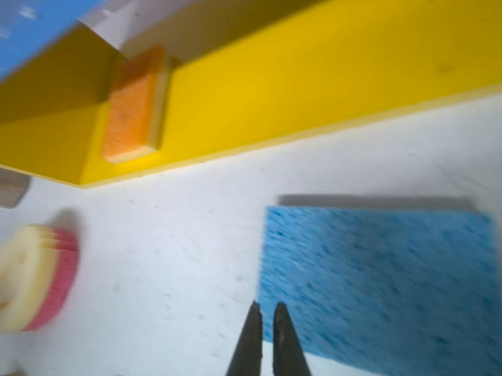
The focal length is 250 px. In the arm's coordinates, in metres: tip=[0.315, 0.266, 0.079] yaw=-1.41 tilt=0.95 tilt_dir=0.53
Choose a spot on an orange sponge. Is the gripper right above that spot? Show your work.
Orange sponge: at (135, 99)
Going straight down, the gripper lands at: (307, 304)
Gap right in the image ≈ -0.162 m
Gap up in the image ≈ 0.173 m
Image right, in the arm's axes = (cos(yaw), sin(yaw)) = (cos(-1.41), sin(-1.41)) = (0.160, -0.987)
Image up, in the arm's axes = (-sin(yaw), cos(yaw)) = (0.987, 0.160)
Move = gap right × image right + gap up × image up = -0.162 × (0.160, -0.987) + 0.173 × (0.987, 0.160) = (0.145, 0.188) m
Goal = tip + move = (0.315, 0.266) + (0.145, 0.188) = (0.460, 0.454) m
Distance to move = √(0.145² + 0.188²) = 0.237 m
Lined up (within 0.02 m)? 0.237 ≥ 0.02, so no
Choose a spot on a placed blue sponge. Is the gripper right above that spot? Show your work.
Placed blue sponge: at (385, 283)
Going straight down, the gripper lands at: (307, 304)
Gap right in the image ≈ 0.042 m
Gap up in the image ≈ 0.009 m
Image right, in the arm's axes = (cos(yaw), sin(yaw)) = (cos(-1.41), sin(-1.41)) = (0.160, -0.987)
Image up, in the arm's axes = (-sin(yaw), cos(yaw)) = (0.987, 0.160)
Move = gap right × image right + gap up × image up = 0.042 × (0.160, -0.987) + 0.009 × (0.987, 0.160) = (0.016, -0.040) m
Goal = tip + move = (0.315, 0.266) + (0.016, -0.040) = (0.331, 0.226) m
Distance to move = √(0.016² + (-0.040)²) = 0.043 m
Lined up (within 0.02 m)? 0.043 ≥ 0.02, so no
